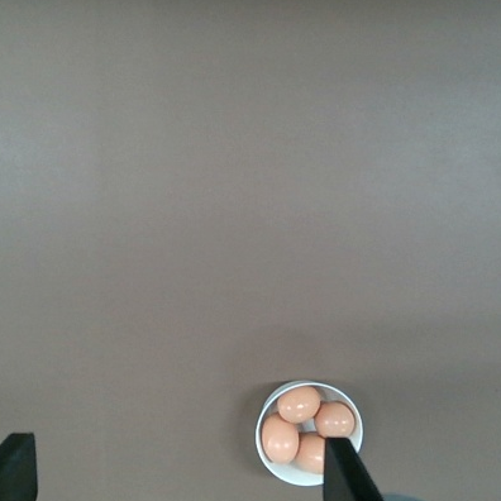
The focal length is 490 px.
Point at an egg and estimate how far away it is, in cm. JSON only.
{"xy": [280, 434], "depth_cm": 53.2}
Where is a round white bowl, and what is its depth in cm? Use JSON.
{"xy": [291, 475], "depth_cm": 53.7}
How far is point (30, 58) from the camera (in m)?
0.526
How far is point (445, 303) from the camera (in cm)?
56.9
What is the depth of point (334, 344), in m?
0.570
